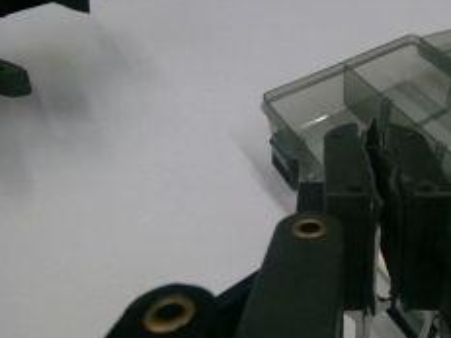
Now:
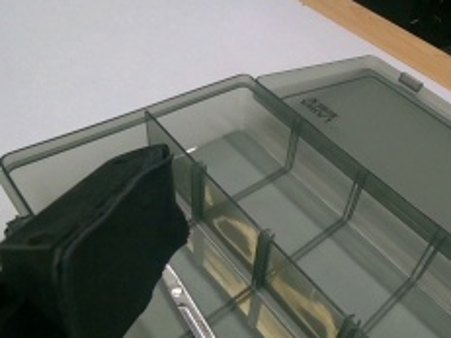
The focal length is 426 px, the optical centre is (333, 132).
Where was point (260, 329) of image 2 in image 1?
hidden
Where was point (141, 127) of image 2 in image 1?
[341, 76]
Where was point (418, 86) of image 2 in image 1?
out of view
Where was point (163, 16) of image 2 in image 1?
out of view
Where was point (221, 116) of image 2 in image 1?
[394, 69]
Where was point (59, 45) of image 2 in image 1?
[266, 25]
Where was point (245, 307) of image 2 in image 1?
hidden
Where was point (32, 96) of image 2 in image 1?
[257, 61]
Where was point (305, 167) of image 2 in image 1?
out of view
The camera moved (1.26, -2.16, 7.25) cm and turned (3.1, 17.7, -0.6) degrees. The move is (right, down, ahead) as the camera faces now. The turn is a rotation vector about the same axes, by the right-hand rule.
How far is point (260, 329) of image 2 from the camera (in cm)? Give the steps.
In image 1: hidden, so can't triangulate
Depth by eye: about 18.4 cm
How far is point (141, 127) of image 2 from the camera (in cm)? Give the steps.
In image 1: (341, 76)
Lens distortion: small
Without the rotation = (341, 76) rotated by (-3.1, -17.7, 0.6) degrees = (207, 97)
Shift in x = 207 - 141 = 66 px
Pixels from centre = 207 - 333 = -126 px
Depth = (focal length * move right - pixels from centre * move ahead) / shift = (426 * 1.26 - (-126) * 7.25) / 66 = (536.76 - (-913.5)) / 66 = 1450.26 / 66 = 22.0 cm
